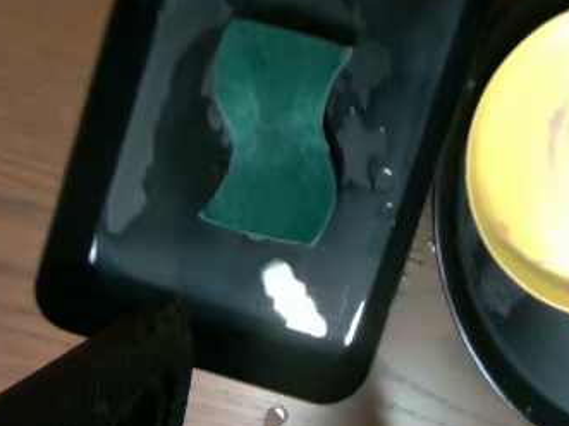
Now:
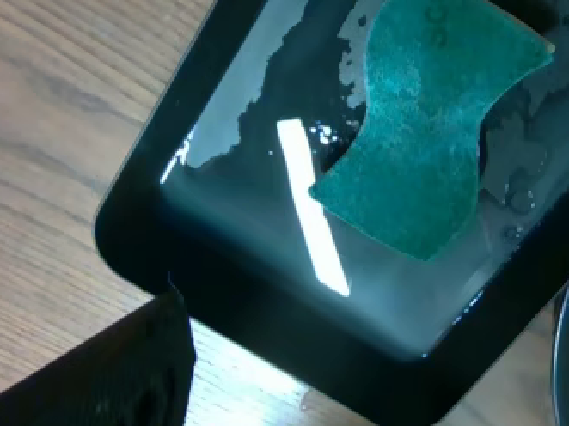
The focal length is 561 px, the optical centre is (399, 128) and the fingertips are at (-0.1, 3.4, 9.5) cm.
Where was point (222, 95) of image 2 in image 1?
[124, 169]
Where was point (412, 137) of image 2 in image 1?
[264, 145]
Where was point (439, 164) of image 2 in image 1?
[293, 160]
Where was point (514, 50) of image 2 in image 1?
[319, 57]
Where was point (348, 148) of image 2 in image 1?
[226, 174]
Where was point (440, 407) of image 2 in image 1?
[362, 372]
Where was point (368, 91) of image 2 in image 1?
[229, 126]
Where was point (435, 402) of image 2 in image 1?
[357, 369]
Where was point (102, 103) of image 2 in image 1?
[32, 204]
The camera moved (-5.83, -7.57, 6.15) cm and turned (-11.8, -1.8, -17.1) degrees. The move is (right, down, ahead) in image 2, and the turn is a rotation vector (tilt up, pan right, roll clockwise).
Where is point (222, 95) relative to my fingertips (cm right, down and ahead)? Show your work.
Match in image 1: (124, 169)
Lens distortion: small
With the camera's turn undone = (124, 169) rotated by (11.8, 1.8, 17.1) degrees = (157, -26)
Shift in y = -26 - 95 = -121 px
Pixels from centre = -26 - 128 = -154 px
Depth = (focal length · move down - pixels from centre · move ahead) / shift = (561 · (-7.57) - (-154) · 6.15) / (-121) = (-4246.77 - (-947.1)) / (-121) = -3299.67 / (-121) = 27.3 cm
Right of the camera = (x - centre x) · depth / focal length = (222 - 399) · 27.3 / 561 = -8.6 cm
Down from the camera = (y - centre y) · depth / focal length = (95 - 128) · 27.3 / 561 = -1.6 cm
Offset = (right, down, depth) - fingertips = (-8.6, -1.6, 27.3) - (-0.1, 3.4, 9.5) = (-8.5, -5.0, 17.8) cm
Is that point where the fingertips would close? no
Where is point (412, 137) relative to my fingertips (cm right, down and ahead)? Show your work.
Match in image 1: (264, 145)
Lens distortion: small
With the camera's turn undone = (264, 145) rotated by (11.8, 1.8, 17.1) degrees = (298, -8)
Shift in y = -8 - 137 = -145 px
Pixels from centre = -8 - 128 = -136 px
Depth = (focal length · move down - pixels from centre · move ahead) / shift = (561 · (-7.57) - (-136) · 6.15) / (-145) = (-4246.77 - (-836.4)) / (-145) = -3410.37 / (-145) = 23.5 cm
Right of the camera = (x - centre x) · depth / focal length = (412 - 399) · 23.5 / 561 = 0.5 cm
Down from the camera = (y - centre y) · depth / focal length = (137 - 128) · 23.5 / 561 = 0.4 cm
Offset = (right, down, depth) - fingertips = (0.5, 0.4, 23.5) - (-0.1, 3.4, 9.5) = (0.6, -3.0, 14.0) cm
Is that point where the fingertips would close? no
